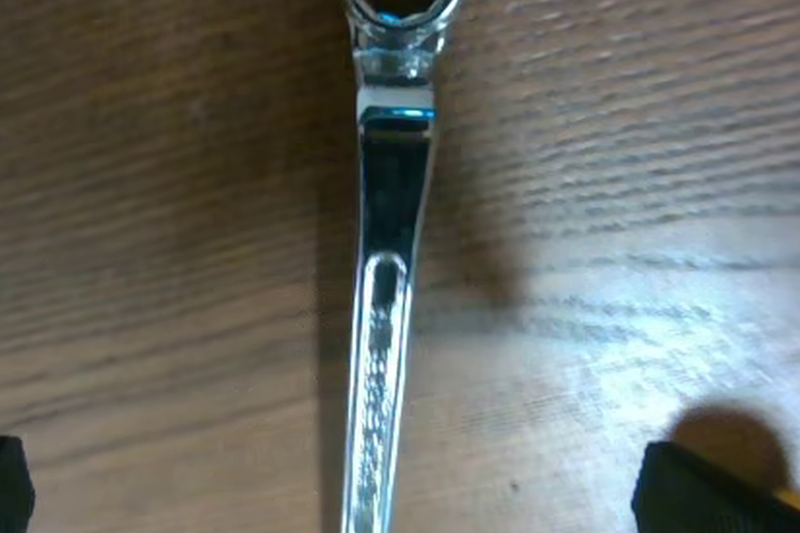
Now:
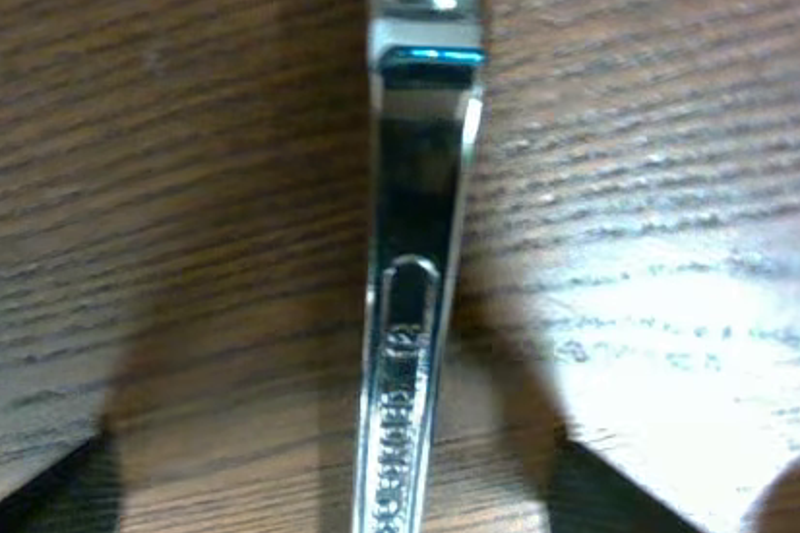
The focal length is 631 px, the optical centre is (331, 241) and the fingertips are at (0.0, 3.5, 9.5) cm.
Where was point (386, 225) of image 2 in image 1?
[369, 232]
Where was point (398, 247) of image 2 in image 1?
[379, 247]
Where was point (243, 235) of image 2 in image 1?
[263, 237]
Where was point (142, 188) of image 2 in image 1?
[185, 204]
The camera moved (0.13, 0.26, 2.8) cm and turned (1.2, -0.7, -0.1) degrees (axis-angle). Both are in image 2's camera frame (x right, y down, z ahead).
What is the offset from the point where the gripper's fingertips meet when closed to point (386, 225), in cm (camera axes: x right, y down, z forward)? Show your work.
Same point in image 1: (369, 232)
Lens distortion: small
With the camera's turn undone = (369, 232) rotated by (-1.2, 0.7, 0.1) degrees = (377, 245)
Shift in y = 245 − 225 = 20 px
Pixels from centre = 245 − 241 = 4 px
Depth = (focal length × move down − pixels from centre × move ahead) ÷ shift = (631 × 0.26 − 4 × 2.8) ÷ 20 = (164.06 − 11.2) ÷ 20 = 152.86 ÷ 20 = 7.6 cm
Right of the camera = (x − centre x) × depth ÷ focal length = (386 − 331) × 7.6 ÷ 631 = 0.7 cm
Down from the camera = (y − centre y) × depth ÷ focal length = (225 − 241) × 7.6 ÷ 631 = -0.2 cm
Offset = (right, down, depth) − fingertips = (0.7, -0.2, 7.6) − (0.0, 3.5, 9.5) = (0.7, -3.7, -1.9) cm
Between the fingers? no
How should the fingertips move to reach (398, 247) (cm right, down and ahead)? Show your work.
Same point in image 1: (379, 247)
Lens distortion: small
With the camera's turn undone = (379, 247) rotated by (-1.2, 0.7, 0.1) degrees = (387, 260)
Shift in y = 260 − 247 = 13 px
Pixels from centre = 260 − 241 = 19 px
Depth = (focal length × move down − pixels from centre × move ahead) ÷ shift = (631 × 0.26 − 19 × 2.8) ÷ 13 = (164.06 − 53.2) ÷ 13 = 110.86 ÷ 13 = 8.5 cm
Right of the camera = (x − centre x) × depth ÷ focal length = (398 − 331) × 8.5 ÷ 631 = 0.9 cm
Down from the camera = (y − centre y) × depth ÷ focal length = (247 − 241) × 8.5 ÷ 631 = 0.1 cm
Offset = (right, down, depth) − fingertips = (0.9, 0.1, 8.5) − (0.0, 3.5, 9.5) = (0.9, -3.4, -1.0) cm
Between the fingers? no
